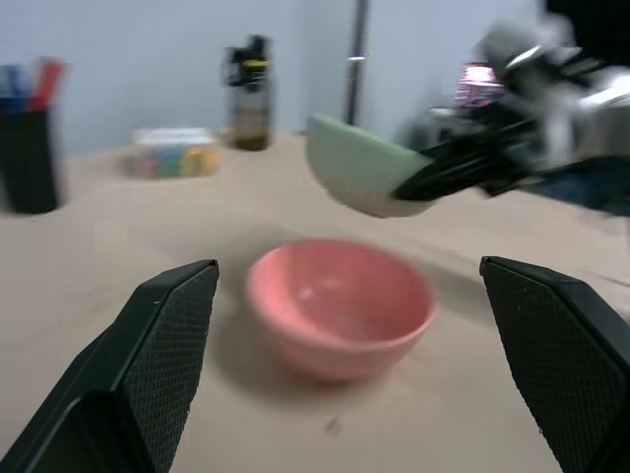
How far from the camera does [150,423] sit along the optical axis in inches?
2.49

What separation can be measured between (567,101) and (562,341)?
0.27 m

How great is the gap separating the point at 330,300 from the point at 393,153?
0.13 meters

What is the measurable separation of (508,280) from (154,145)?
57.5 cm

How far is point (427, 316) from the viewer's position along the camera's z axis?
10.22 inches

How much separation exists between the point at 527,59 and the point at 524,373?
0.29 meters

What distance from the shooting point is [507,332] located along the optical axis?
89mm

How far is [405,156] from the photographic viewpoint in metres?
0.29

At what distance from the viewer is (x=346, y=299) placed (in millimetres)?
331

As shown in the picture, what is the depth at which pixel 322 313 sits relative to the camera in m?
0.32

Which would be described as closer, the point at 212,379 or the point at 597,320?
the point at 597,320

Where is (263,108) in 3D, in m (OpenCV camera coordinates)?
(-0.101, -0.246, 0.735)

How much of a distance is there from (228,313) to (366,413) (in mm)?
138

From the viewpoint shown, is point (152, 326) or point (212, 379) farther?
point (212, 379)

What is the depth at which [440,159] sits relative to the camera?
29.1 centimetres

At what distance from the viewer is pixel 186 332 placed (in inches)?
3.13

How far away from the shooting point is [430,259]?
429 millimetres

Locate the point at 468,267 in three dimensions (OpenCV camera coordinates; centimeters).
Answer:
(16.2, 3.0, 41.9)

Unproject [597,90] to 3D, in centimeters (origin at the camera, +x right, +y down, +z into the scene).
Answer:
(20.4, -10.9, 28.3)

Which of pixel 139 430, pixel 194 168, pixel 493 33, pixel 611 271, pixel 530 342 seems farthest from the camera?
pixel 194 168

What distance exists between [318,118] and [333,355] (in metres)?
0.19

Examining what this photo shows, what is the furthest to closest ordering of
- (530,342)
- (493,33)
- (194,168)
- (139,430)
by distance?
1. (194,168)
2. (493,33)
3. (530,342)
4. (139,430)

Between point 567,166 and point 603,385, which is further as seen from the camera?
point 567,166
